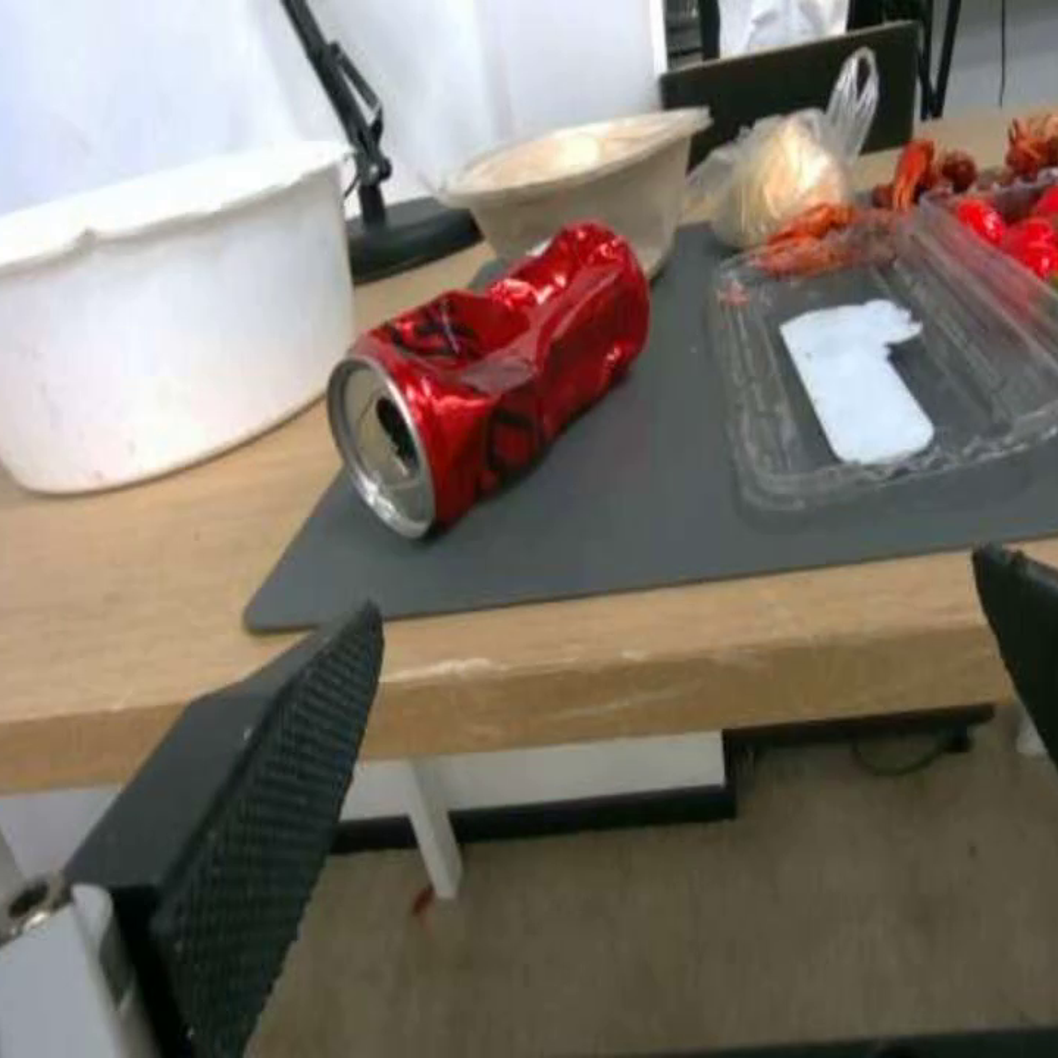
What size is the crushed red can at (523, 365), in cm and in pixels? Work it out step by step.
True span ≈ 14.2 cm
Endpoints: (344, 461), (648, 300)
Apparent span = sqrt((648 - 344)^2 + (461 - 300)^2) = 344 px
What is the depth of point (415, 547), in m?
0.267
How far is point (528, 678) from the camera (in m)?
0.213
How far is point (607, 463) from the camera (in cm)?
28.7
